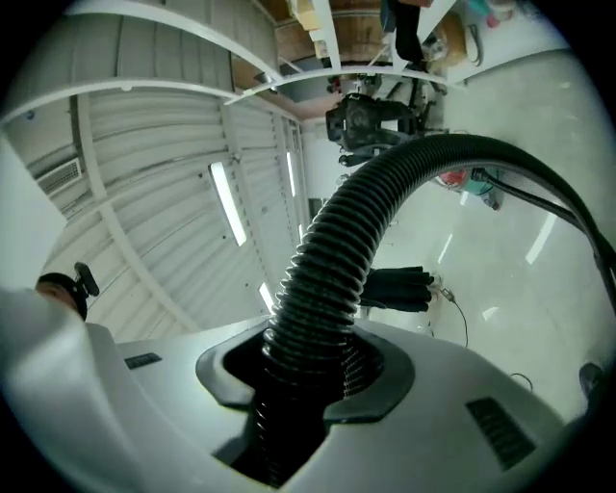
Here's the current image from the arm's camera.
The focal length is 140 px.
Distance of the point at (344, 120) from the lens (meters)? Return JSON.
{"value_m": 1.084}
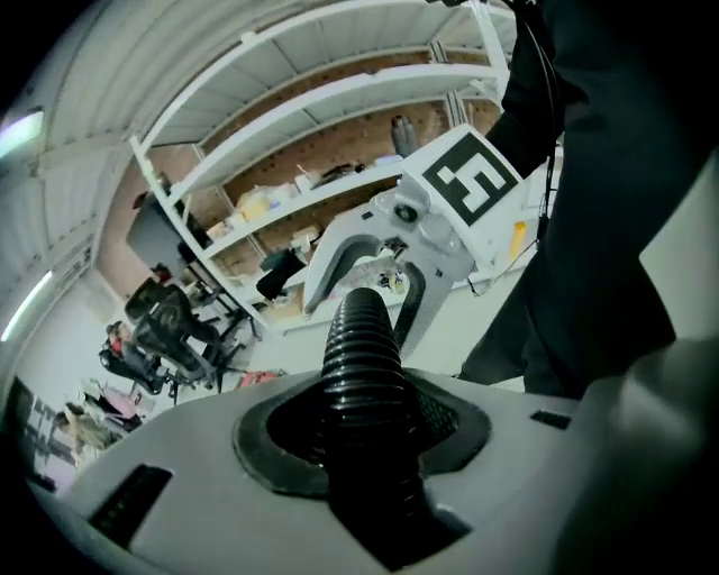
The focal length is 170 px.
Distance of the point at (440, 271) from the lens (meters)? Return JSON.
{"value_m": 0.132}
